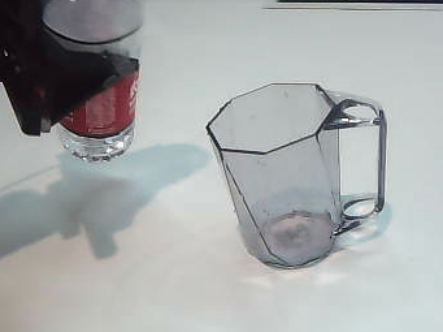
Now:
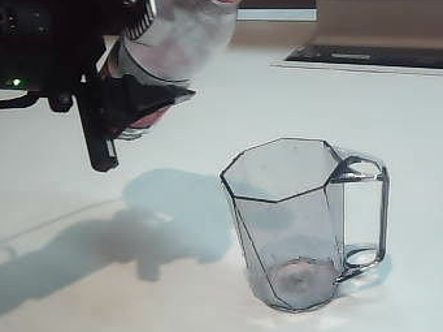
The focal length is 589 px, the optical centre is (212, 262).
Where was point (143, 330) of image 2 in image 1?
[134, 293]
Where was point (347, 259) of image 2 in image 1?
[344, 211]
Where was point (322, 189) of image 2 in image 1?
[315, 137]
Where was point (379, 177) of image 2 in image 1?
[376, 121]
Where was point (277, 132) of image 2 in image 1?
[270, 79]
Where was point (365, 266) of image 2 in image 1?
[364, 217]
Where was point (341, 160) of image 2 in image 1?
[334, 105]
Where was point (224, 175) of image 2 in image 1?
[210, 126]
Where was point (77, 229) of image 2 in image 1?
[64, 191]
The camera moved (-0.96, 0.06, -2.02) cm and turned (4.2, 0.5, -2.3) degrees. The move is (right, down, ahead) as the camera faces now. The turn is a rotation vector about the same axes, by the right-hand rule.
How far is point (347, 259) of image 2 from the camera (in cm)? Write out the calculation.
In image 1: (344, 211)
Lens distortion: small
Corrected for the turn = (344, 211) rotated by (-4.2, -0.5, 2.3) degrees = (339, 260)
Disparity in x = 339 − 347 = -8 px, too small to triangulate
Estimated depth ≈ 43.2 cm
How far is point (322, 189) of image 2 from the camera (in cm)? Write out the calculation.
In image 1: (315, 137)
Lens distortion: small
Corrected for the turn = (315, 137) rotated by (-4.2, -0.5, 2.3) degrees = (312, 186)
Disparity in x = 312 − 322 = -10 px
Pixels from centre = 312 − 212 = 100 px
Depth = (focal length × move right − pixels from centre × move ahead) ÷ disparity = (589 × (-0.96) − 100 × (-2.02)) ÷ (-10) = (-565.44 − (-202)) ÷ (-10) = -363.44 ÷ (-10) = 36.3 cm
